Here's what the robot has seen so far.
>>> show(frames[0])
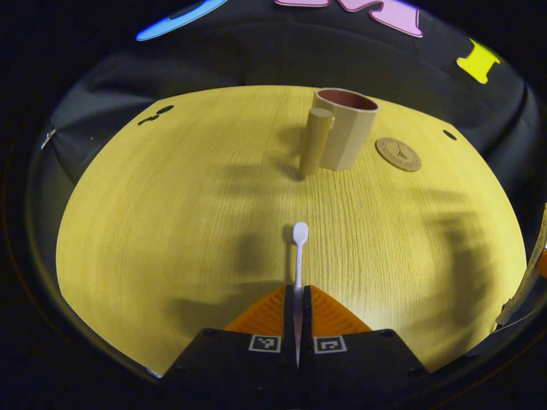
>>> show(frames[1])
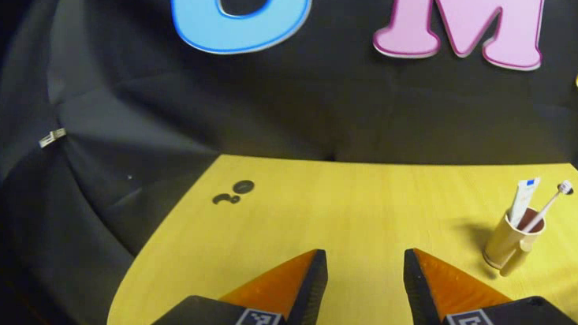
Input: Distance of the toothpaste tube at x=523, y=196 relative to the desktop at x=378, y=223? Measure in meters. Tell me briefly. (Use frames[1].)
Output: Around 0.264 meters, point to point.
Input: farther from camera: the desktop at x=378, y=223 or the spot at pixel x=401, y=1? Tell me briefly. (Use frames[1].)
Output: Looks like the desktop at x=378, y=223.
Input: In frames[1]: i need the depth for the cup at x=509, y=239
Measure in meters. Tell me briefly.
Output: It's 0.248 meters away.
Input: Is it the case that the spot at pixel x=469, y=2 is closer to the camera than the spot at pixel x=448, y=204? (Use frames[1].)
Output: Yes
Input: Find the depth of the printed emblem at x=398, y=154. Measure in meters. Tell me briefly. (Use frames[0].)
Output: Roughly 0.241 meters from the viewpoint.
